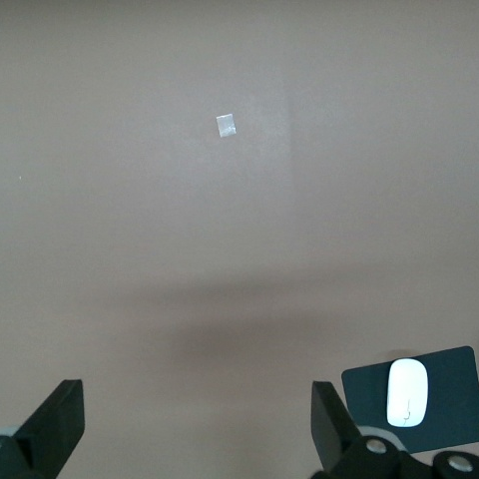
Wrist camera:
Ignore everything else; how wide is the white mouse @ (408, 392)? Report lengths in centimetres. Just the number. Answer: 6.0
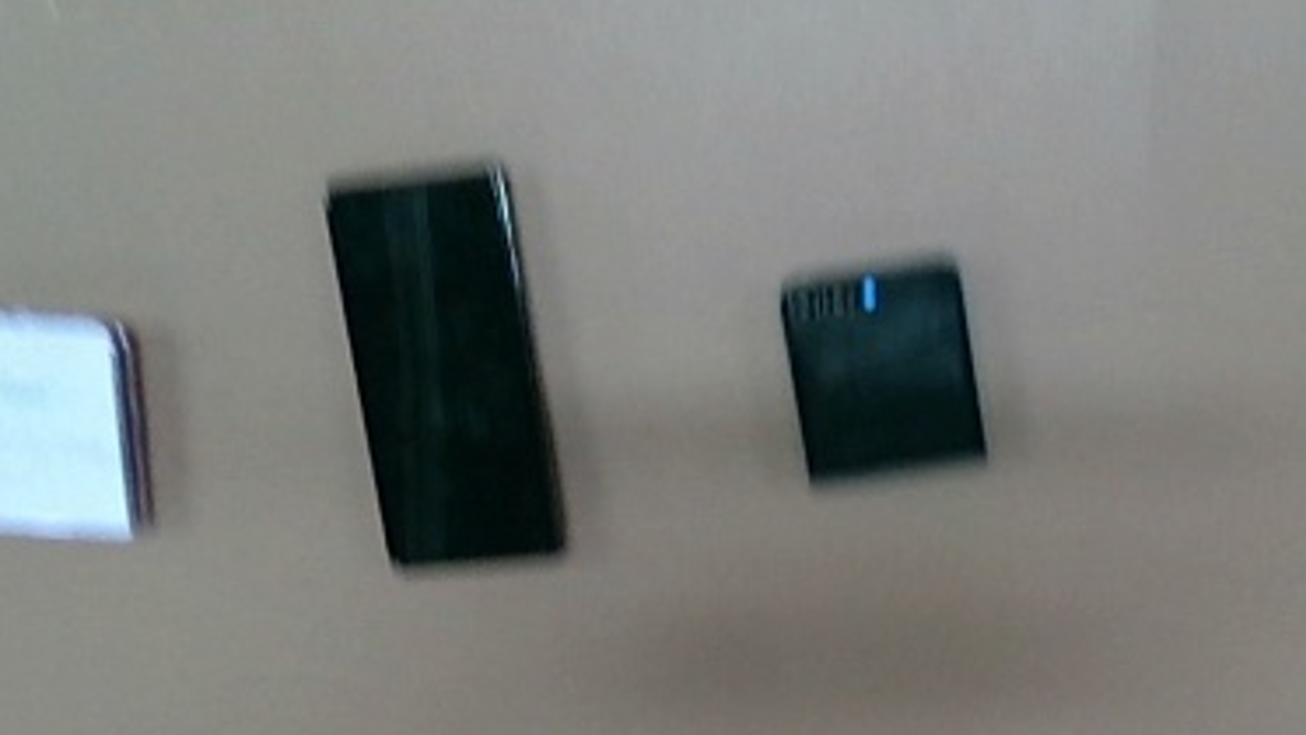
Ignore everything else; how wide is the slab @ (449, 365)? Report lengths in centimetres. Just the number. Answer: 7.4
